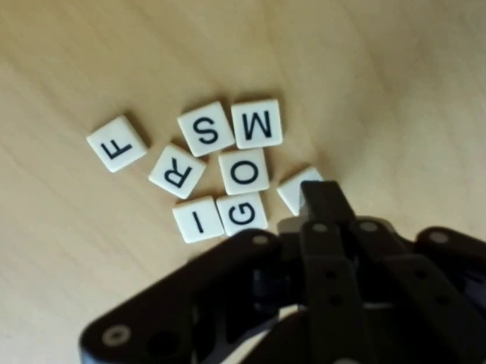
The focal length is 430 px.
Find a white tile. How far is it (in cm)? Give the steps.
Location: (116, 143)
Edge pixels: (103, 125), (130, 163)
Span in the image = √((130 - 103)² + (163 - 125)²) = 47 px
True span ≈ 1.8 cm
Depth = focal length × true span / span in the image = 430 × 1.8 / 47 = 16.5 cm
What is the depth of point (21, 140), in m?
0.180
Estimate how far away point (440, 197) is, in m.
0.180
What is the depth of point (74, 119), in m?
0.176
